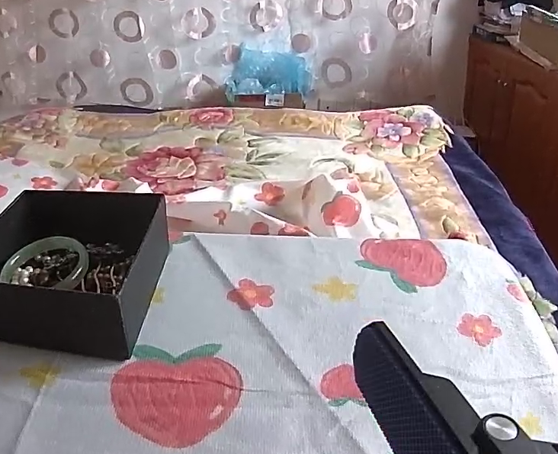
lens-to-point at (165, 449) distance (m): 0.23
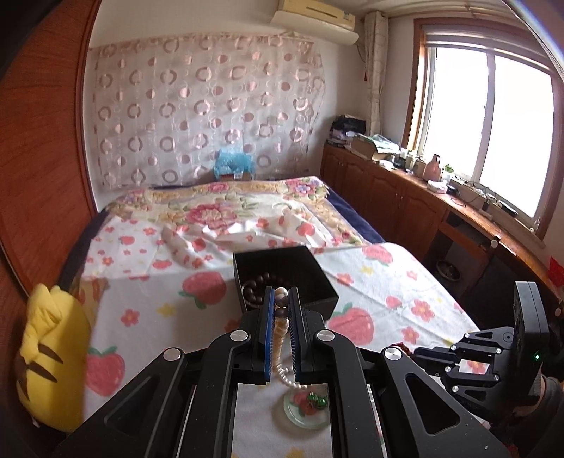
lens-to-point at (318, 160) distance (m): 2.28
